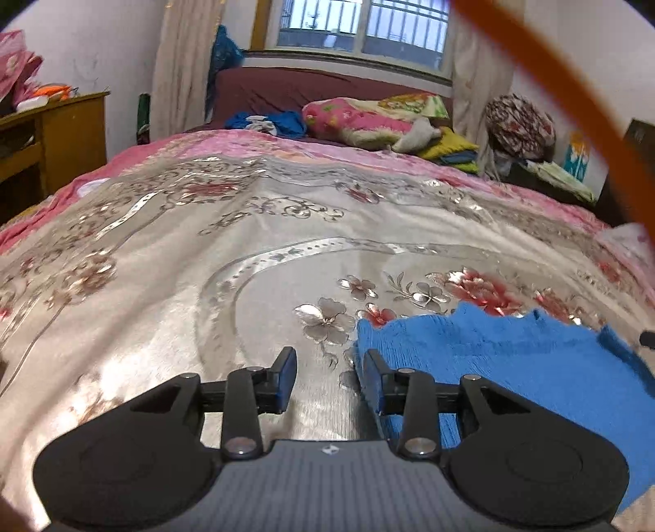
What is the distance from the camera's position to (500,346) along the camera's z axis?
0.252 metres

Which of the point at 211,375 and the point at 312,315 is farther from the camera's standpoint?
the point at 312,315

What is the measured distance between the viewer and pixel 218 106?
1709 mm

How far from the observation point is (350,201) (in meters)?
0.502

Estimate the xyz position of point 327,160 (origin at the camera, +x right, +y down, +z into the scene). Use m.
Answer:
(-0.009, -0.316, 0.736)

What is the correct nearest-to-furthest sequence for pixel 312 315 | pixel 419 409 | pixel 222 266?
1. pixel 419 409
2. pixel 312 315
3. pixel 222 266

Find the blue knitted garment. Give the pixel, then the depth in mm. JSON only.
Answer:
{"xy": [511, 368], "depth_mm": 232}

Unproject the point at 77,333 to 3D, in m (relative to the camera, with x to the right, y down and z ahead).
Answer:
(-0.216, 0.042, 0.192)

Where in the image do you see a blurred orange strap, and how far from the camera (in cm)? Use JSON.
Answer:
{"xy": [552, 82], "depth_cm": 131.1}

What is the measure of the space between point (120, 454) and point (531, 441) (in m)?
0.092

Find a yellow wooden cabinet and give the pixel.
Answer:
[69, 135]

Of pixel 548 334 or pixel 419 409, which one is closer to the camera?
pixel 419 409

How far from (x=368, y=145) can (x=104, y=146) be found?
3.984 feet

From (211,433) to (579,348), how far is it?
0.380 metres

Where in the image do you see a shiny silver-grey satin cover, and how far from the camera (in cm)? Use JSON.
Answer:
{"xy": [172, 286], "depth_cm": 25.5}

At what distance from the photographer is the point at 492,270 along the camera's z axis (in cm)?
39.3

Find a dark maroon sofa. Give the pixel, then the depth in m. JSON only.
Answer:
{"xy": [266, 92], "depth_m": 1.646}

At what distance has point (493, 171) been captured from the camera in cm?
166.5

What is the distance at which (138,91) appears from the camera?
1.485m

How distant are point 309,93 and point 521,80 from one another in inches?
61.55

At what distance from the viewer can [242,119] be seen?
159.5 centimetres

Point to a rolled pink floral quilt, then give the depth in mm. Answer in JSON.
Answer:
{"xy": [356, 119], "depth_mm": 1377}

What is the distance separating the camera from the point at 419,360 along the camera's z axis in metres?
0.226
